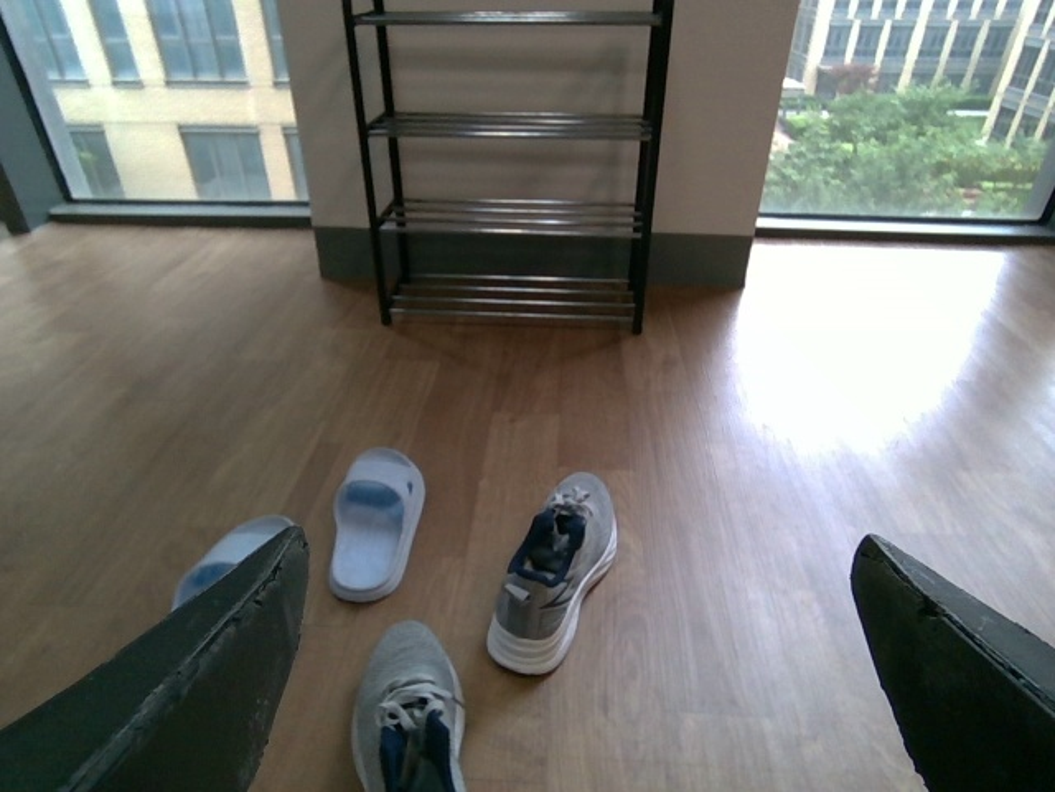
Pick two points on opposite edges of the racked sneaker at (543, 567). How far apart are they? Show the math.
Physical size ~ 8.4 cm
Edges: (516, 554), (587, 590)
Apparent size = sqrt((587 - 516)**2 + (590 - 554)**2) = 80 px
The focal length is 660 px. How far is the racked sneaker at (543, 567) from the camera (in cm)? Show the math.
Distance = focal length * physical size / apparent size = 660 * 8.4 / 80 = 69.3 cm
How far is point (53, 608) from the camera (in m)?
0.697
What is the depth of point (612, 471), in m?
0.894
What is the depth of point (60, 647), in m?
0.658
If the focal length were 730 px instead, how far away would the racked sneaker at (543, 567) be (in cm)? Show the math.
Distance = focal length * physical size / apparent size = 730 * 8.4 / 80 = 76.7 cm
